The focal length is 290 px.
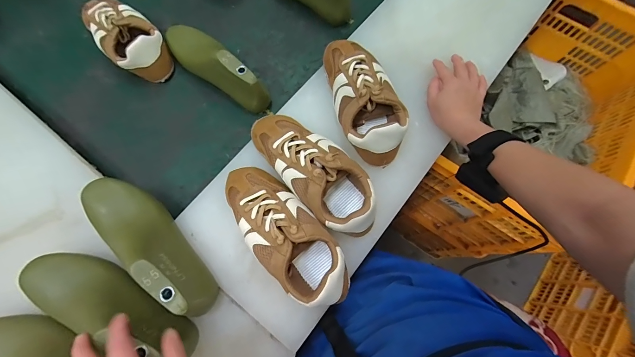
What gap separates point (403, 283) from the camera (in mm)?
413

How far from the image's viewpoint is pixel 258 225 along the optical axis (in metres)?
0.363

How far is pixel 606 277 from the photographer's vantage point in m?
0.242

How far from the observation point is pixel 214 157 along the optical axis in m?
0.494

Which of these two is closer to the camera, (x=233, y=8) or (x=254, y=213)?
(x=254, y=213)

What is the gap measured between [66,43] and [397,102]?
24.64 inches

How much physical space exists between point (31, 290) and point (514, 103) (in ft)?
3.267

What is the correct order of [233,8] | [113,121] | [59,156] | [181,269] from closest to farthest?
1. [181,269]
2. [59,156]
3. [113,121]
4. [233,8]

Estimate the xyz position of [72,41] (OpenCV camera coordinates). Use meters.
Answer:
(-0.468, -0.262, 0.551)

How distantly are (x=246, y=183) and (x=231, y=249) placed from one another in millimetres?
95

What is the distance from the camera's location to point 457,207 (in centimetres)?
71.0

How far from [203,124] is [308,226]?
0.952ft

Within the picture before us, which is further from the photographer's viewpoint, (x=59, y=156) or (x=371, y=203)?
(x=59, y=156)

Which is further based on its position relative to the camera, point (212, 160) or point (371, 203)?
point (212, 160)

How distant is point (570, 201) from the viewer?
270mm

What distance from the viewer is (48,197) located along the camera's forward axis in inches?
16.86

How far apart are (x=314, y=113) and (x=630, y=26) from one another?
895 mm

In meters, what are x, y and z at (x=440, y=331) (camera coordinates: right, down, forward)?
(0.132, 0.165, 0.311)

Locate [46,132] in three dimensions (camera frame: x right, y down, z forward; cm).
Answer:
(-43.2, -7.3, 45.9)

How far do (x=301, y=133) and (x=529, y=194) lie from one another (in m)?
0.284

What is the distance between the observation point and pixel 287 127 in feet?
1.369

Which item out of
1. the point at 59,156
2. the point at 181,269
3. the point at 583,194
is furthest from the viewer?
the point at 59,156

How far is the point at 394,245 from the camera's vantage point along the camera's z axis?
3.998ft
